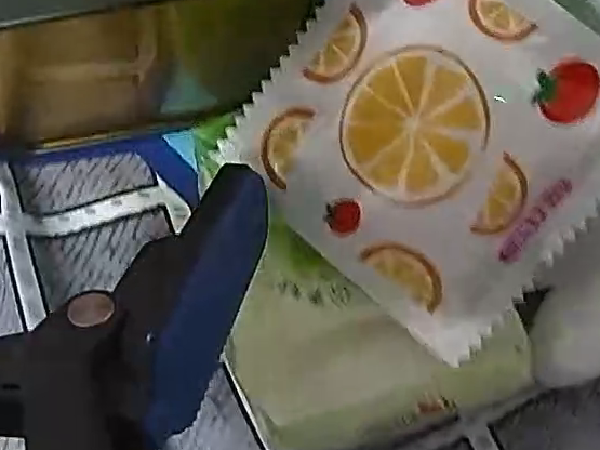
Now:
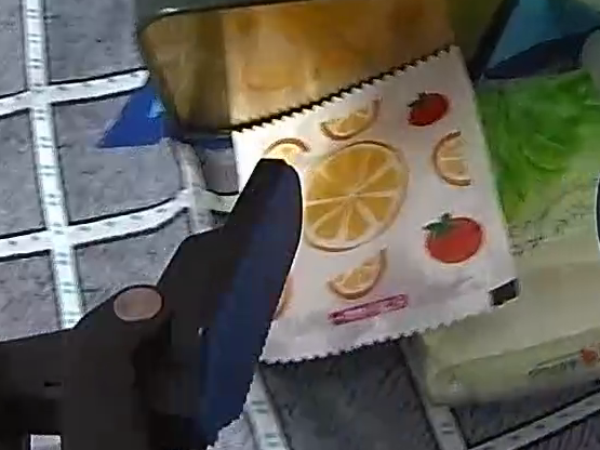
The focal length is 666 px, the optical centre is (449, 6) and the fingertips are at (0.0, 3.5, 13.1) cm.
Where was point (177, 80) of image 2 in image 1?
out of view
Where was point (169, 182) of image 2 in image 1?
out of view
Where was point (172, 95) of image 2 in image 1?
out of view
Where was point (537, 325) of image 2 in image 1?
[359, 368]
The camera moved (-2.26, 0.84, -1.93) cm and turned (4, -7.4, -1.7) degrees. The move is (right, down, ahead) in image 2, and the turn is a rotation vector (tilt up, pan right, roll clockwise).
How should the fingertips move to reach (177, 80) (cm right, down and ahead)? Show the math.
In image 1: out of view, so can't triangulate
Depth by eye ≈ 13.7 cm
Right of the camera ≈ -6.0 cm
Down from the camera ≈ 1.6 cm
From the fingertips = (right, down, depth) - fingertips = (-6.0, 1.6, 13.7) - (0.0, 3.5, 13.1) = (-6.0, -1.9, 0.6) cm
Between the fingers? no
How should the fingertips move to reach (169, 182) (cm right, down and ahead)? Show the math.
In image 1: out of view, so can't triangulate
Depth by eye ≈ 15.3 cm
Right of the camera ≈ -7.0 cm
Down from the camera ≈ 4.4 cm
From the fingertips = (right, down, depth) - fingertips = (-7.0, 4.4, 15.3) - (0.0, 3.5, 13.1) = (-7.0, 0.9, 2.2) cm
Between the fingers? no
